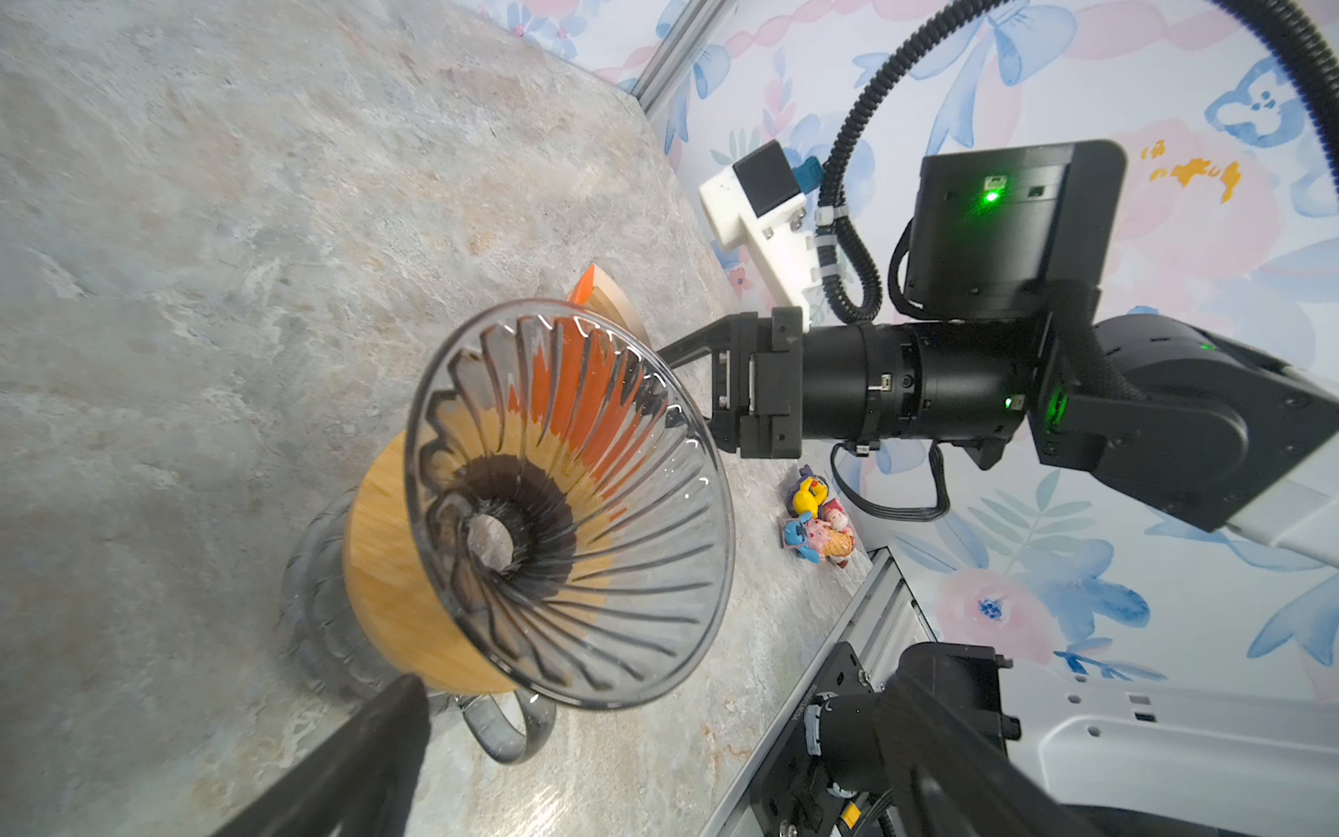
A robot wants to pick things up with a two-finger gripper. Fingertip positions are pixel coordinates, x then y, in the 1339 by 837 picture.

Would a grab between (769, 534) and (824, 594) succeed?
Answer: No

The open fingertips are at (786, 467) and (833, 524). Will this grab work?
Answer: Yes

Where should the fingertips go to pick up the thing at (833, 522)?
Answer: [[787, 500], [835, 564]]

